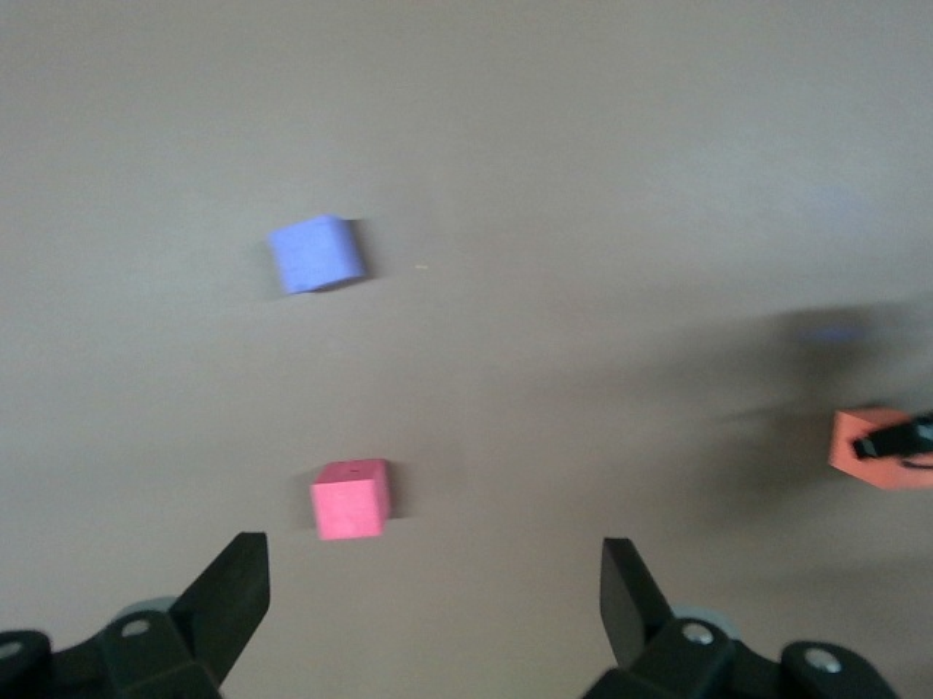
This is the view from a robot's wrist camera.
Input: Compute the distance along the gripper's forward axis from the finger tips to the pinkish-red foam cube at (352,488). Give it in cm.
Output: about 37.6 centimetres
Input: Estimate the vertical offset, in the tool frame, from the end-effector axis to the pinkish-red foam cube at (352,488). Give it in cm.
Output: 10.0 centimetres down
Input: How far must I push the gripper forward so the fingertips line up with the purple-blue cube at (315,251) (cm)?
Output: about 36.0 centimetres
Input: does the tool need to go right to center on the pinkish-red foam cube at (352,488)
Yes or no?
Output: no
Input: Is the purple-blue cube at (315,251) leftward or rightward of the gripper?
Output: left
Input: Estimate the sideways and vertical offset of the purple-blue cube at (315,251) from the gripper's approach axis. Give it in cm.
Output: 13.1 centimetres left, then 12.6 centimetres up
